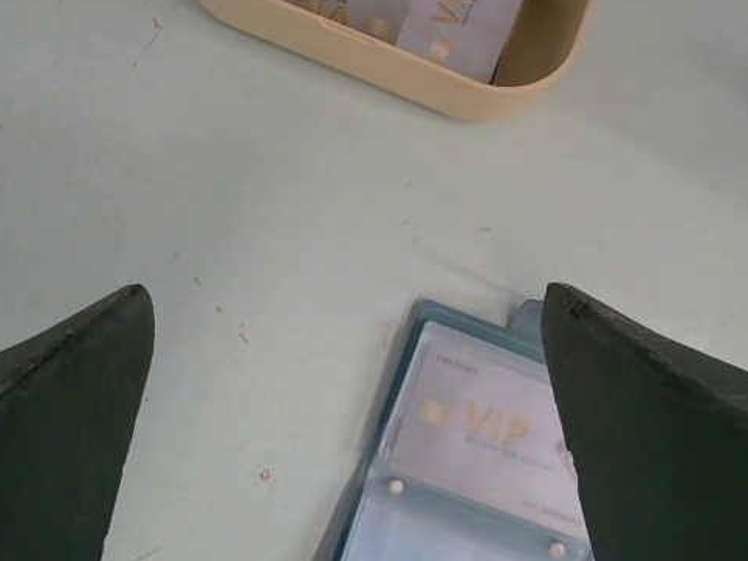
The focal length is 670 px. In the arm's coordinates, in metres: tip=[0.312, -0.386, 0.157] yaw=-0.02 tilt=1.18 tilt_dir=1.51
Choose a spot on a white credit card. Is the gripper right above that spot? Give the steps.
White credit card: at (474, 440)
Going straight down, the gripper lands at: (319, 356)
Offset right in the picture ≈ 0.064 m
Offset up in the picture ≈ -0.035 m
Picture right, in the arm's axes = (cos(yaw), sin(yaw)) = (cos(-0.02), sin(-0.02)) = (1.000, -0.020)
Picture up, in the arm's axes = (-sin(yaw), cos(yaw)) = (0.020, 1.000)
Move = offset right × picture right + offset up × picture up = 0.064 × (1.000, -0.020) + (-0.035) × (0.020, 1.000) = (0.063, -0.036) m
New position = tip + move = (0.312, -0.386) + (0.063, -0.036) = (0.375, -0.422) m
Length of the move = √(0.063² + (-0.036)²) = 0.073 m
Lined up (within 0.02 m)? 0.073 ≥ 0.02, so no
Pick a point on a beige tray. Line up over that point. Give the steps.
Beige tray: at (548, 30)
Going straight down, the gripper lands at: (319, 356)
Offset right in the picture ≈ 0.106 m
Offset up in the picture ≈ 0.149 m
Picture right, in the arm's axes = (cos(yaw), sin(yaw)) = (cos(-0.02), sin(-0.02)) = (1.000, -0.020)
Picture up, in the arm's axes = (-sin(yaw), cos(yaw)) = (0.020, 1.000)
Move = offset right × picture right + offset up × picture up = 0.106 × (1.000, -0.020) + 0.149 × (0.020, 1.000) = (0.109, 0.147) m
New position = tip + move = (0.312, -0.386) + (0.109, 0.147) = (0.421, -0.239) m
Length of the move = √(0.109² + 0.147²) = 0.183 m
Already lined up (within 0.02 m)? 0.183 ≥ 0.02, so no
